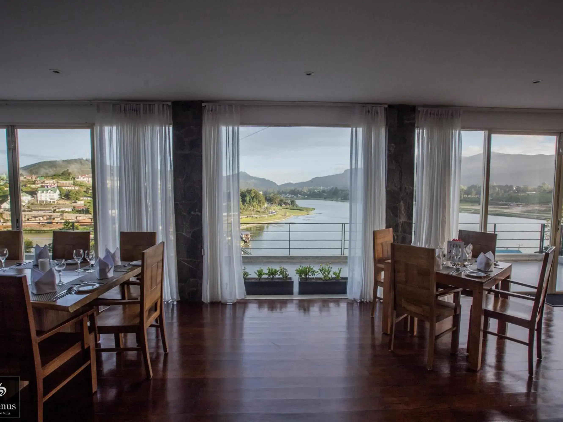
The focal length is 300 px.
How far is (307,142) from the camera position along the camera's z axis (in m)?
4.64

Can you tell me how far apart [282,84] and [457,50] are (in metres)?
1.58

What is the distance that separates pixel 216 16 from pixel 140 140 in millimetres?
2338

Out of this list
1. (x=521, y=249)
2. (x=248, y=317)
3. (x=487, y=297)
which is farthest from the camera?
(x=521, y=249)

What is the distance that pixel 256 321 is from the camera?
329 cm

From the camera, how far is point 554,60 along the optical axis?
7.78ft

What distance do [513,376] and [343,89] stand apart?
300cm

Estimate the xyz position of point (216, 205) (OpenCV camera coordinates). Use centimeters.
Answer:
(-82, -7, 378)

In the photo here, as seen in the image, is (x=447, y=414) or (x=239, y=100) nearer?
(x=447, y=414)

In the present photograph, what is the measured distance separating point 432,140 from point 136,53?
344 cm

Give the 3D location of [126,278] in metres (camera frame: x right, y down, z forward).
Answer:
(-1.30, 0.57, 2.53)

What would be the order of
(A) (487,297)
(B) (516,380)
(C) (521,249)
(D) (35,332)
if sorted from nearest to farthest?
1. (D) (35,332)
2. (B) (516,380)
3. (A) (487,297)
4. (C) (521,249)

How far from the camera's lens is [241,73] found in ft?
9.15

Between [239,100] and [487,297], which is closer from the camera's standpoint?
[487,297]

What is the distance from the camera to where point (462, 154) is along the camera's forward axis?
12.9 feet

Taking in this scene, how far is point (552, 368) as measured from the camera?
2.36 m

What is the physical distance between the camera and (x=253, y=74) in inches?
111

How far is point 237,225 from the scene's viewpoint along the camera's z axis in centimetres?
381

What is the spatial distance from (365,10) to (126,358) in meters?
3.18

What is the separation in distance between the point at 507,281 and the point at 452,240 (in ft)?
2.23

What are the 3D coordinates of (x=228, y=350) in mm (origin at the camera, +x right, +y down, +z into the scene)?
(-471, 1257, 2681)

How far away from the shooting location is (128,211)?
3800mm

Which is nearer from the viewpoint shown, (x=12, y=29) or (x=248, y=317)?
(x=12, y=29)
